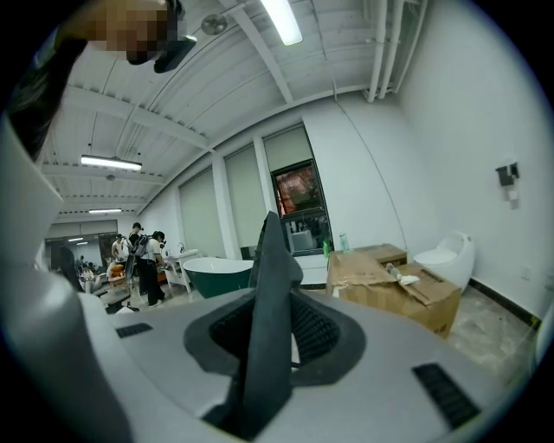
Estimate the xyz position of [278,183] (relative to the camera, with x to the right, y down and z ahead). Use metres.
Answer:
(-0.004, -0.631, 2.072)

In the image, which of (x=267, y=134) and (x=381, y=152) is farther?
(x=267, y=134)

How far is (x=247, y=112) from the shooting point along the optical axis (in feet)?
5.575

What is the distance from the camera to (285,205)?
80.82 inches

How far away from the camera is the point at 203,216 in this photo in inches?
100.44

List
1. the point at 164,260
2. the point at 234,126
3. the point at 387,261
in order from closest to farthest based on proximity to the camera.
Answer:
the point at 387,261 < the point at 234,126 < the point at 164,260

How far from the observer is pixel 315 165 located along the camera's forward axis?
5.940ft

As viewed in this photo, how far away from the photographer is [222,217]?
2.216 metres

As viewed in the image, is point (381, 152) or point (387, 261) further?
point (381, 152)

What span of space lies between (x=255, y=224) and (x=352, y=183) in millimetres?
1560

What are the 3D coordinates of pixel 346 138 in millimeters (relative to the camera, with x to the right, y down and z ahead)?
(917, -1128, 1461)

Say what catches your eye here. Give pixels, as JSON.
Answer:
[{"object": "long black plastic nozzle", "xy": [268, 259]}]

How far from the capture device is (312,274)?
1.679 metres

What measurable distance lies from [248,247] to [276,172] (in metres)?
1.475

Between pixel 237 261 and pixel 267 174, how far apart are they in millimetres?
1455

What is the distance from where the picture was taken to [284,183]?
203.7cm

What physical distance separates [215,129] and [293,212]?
1.997m

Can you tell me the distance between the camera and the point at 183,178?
2614 mm
